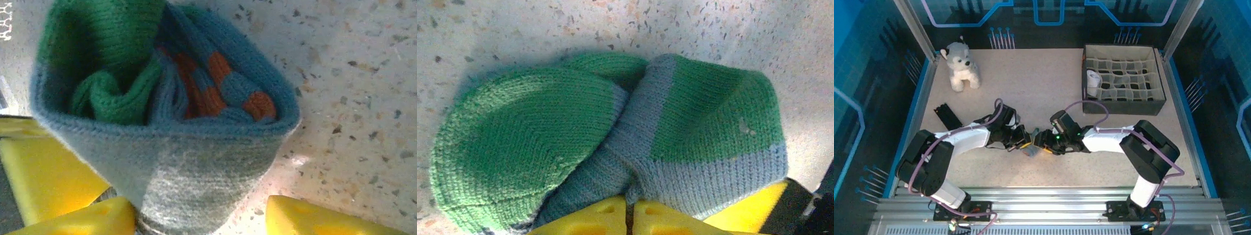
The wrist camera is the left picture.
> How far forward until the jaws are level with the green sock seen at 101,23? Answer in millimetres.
about 9 millimetres
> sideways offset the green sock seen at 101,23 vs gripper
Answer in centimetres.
2.7 centimetres to the left
